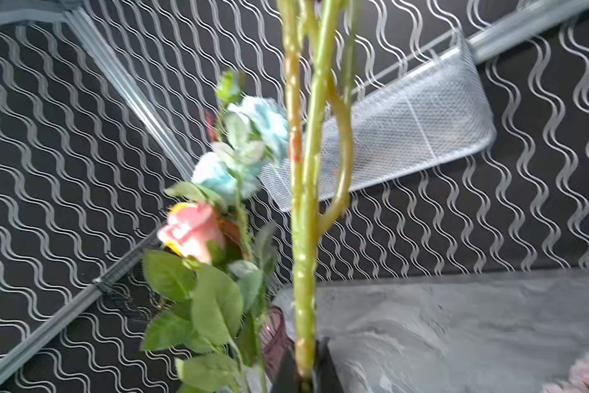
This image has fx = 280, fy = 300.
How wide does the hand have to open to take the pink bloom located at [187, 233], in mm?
Around 53 mm across.
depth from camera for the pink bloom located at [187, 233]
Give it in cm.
Roughly 23.1 cm.
